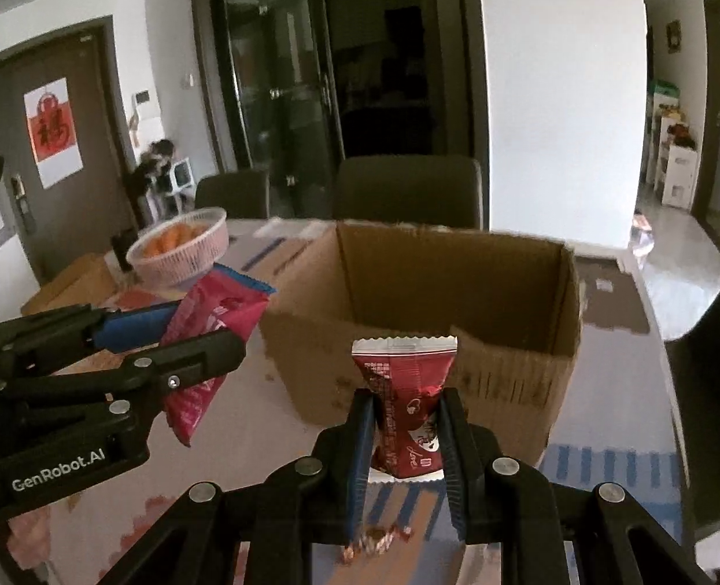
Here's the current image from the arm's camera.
**Depth of the spot at (416, 472) from the viewer?**
~114 millimetres.

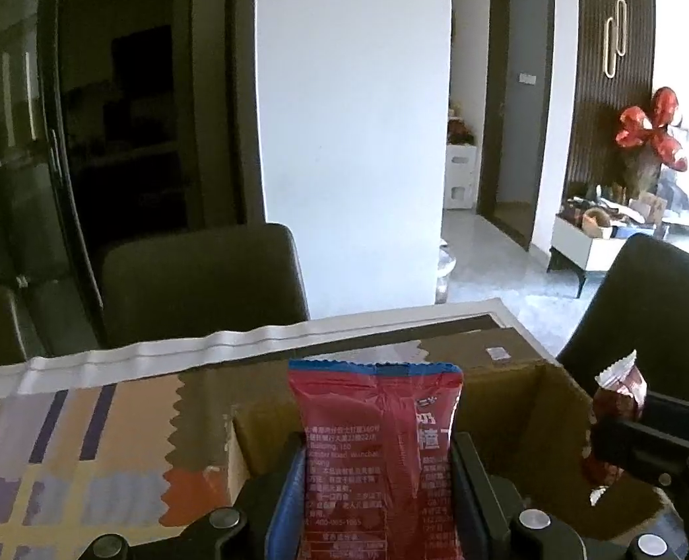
**Depth of the spot at (599, 78) from the viewer?**
~1899 millimetres.

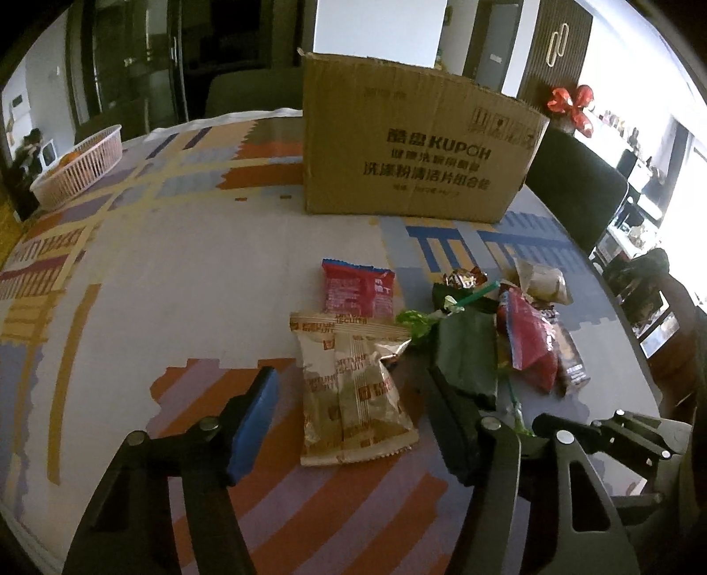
**Depth of the spot at (205, 141) from the viewer?**
~391 millimetres.

